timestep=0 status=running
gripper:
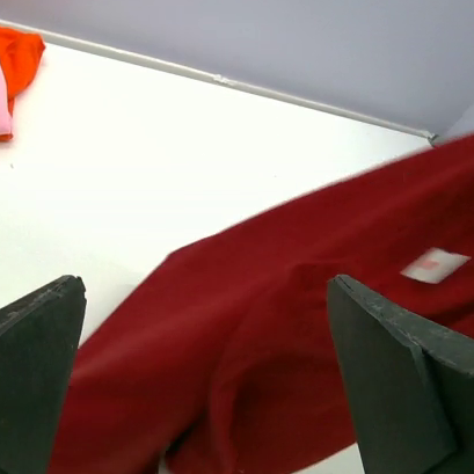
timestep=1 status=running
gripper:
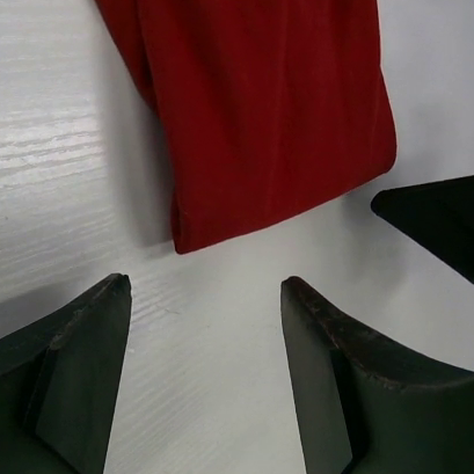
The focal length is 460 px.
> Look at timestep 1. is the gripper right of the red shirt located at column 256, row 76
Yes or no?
no
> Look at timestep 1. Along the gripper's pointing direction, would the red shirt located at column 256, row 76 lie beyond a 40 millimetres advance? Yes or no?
yes
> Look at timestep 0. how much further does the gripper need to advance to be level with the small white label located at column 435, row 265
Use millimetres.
69 millimetres
